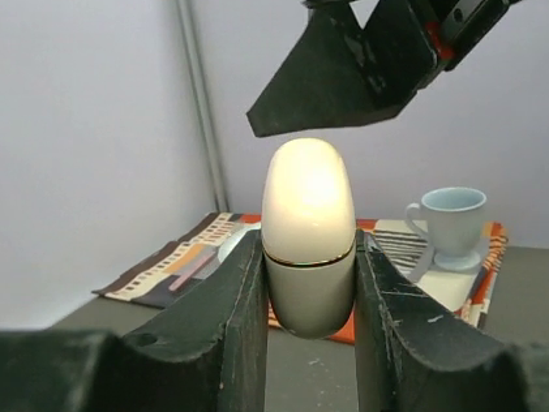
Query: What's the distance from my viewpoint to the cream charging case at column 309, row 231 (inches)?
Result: 4.6
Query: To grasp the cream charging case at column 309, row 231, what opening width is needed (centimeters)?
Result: 2.3
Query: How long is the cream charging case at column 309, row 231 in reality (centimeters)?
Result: 5.1
